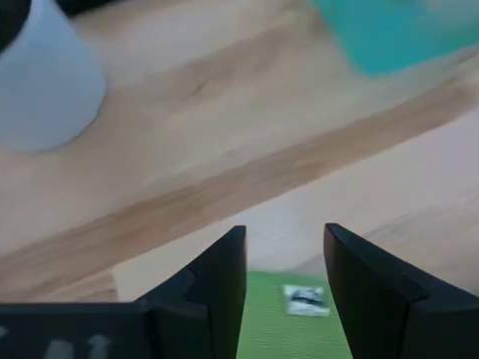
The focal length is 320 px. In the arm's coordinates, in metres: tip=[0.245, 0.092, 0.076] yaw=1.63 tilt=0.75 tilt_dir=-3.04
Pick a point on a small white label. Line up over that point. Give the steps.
Small white label: at (302, 297)
Spot straight below the gripper: (277, 270)
Offset right in the picture ≈ 0.012 m
Offset up in the picture ≈ -0.015 m
Picture right, in the arm's axes = (cos(yaw), sin(yaw)) = (cos(1.63), sin(1.63)) = (-0.059, 0.998)
Picture up, in the arm's axes = (-sin(yaw), cos(yaw)) = (-0.998, -0.059)
Move = offset right · picture right + offset up · picture up = 0.012 · (-0.059, 0.998) + (-0.015) · (-0.998, -0.059) = (0.014, 0.013) m
Goal = tip + move = (0.245, 0.092) + (0.014, 0.013) = (0.259, 0.105) m
Distance to move = √(0.014² + 0.013²) = 0.019 m
Already lined up (within 0.02 m)? 0.019 < 0.02, so yes
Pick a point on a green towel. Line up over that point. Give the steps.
Green towel: at (274, 306)
Spot straight below the gripper: (277, 270)
Offset right in the picture ≈ -0.002 m
Offset up in the picture ≈ -0.019 m
Picture right, in the arm's axes = (cos(yaw), sin(yaw)) = (cos(1.63), sin(1.63)) = (-0.059, 0.998)
Picture up, in the arm's axes = (-sin(yaw), cos(yaw)) = (-0.998, -0.059)
Move = offset right · picture right + offset up · picture up = -0.002 · (-0.059, 0.998) + (-0.019) · (-0.998, -0.059) = (0.019, -0.001) m
Goal = tip + move = (0.245, 0.092) + (0.019, -0.001) = (0.264, 0.091) m
Distance to move = √(0.019² + (-0.001)²) = 0.019 m
Already lined up (within 0.02 m)? 0.019 < 0.02, so yes
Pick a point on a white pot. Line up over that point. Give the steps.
White pot: at (26, 85)
Spot straight below the gripper: (277, 270)
Offset right in the picture ≈ -0.139 m
Offset up in the picture ≈ 0.094 m
Picture right, in the arm's axes = (cos(yaw), sin(yaw)) = (cos(1.63), sin(1.63)) = (-0.059, 0.998)
Picture up, in the arm's axes = (-sin(yaw), cos(yaw)) = (-0.998, -0.059)
Move = offset right · picture right + offset up · picture up = -0.139 · (-0.059, 0.998) + 0.094 · (-0.998, -0.059) = (-0.086, -0.144) m
Goal = tip + move = (0.245, 0.092) + (-0.086, -0.144) = (0.159, -0.052) m
Distance to move = √((-0.086)² + (-0.144)²) = 0.168 m
Already lined up (within 0.02 m)? 0.168 ≥ 0.02, so no
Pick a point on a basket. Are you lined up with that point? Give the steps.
Basket: at (430, 36)
Spot straight below the gripper: (277, 270)
Offset right in the picture ≈ 0.111 m
Offset up in the picture ≈ 0.157 m
Picture right, in the arm's axes = (cos(yaw), sin(yaw)) = (cos(1.63), sin(1.63)) = (-0.059, 0.998)
Picture up, in the arm's axes = (-sin(yaw), cos(yaw)) = (-0.998, -0.059)
Move = offset right · picture right + offset up · picture up = 0.111 · (-0.059, 0.998) + 0.157 · (-0.998, -0.059) = (-0.163, 0.102) m
Goal = tip + move = (0.245, 0.092) + (-0.163, 0.102) = (0.082, 0.194) m
Distance to move = √((-0.163)² + 0.102²) = 0.192 m
Lined up (within 0.02 m)? 0.192 ≥ 0.02, so no
